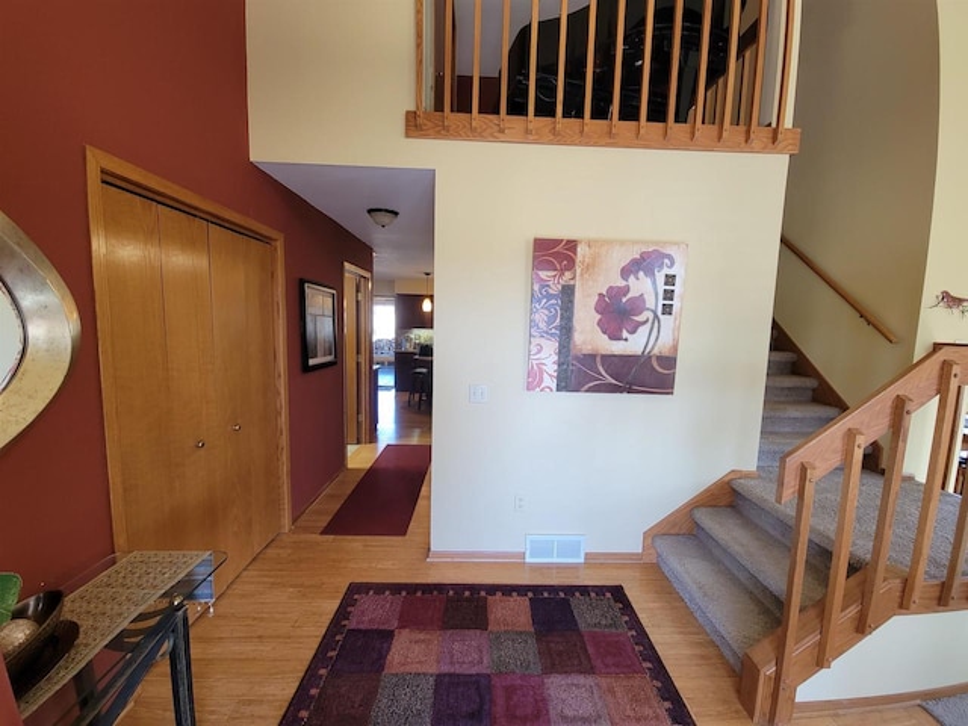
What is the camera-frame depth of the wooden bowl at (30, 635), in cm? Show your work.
Opposite edges: (62, 589), (3, 657)
Actual span across the view ≈ 23.0 cm
Span in pixels = √((62 - 3)² + (657 - 589)²) = 90 px
Focal length ≈ 390 px
Depth = focal length · actual span / span in pixels = 390 · 23.0 / 90 = 99.7 cm
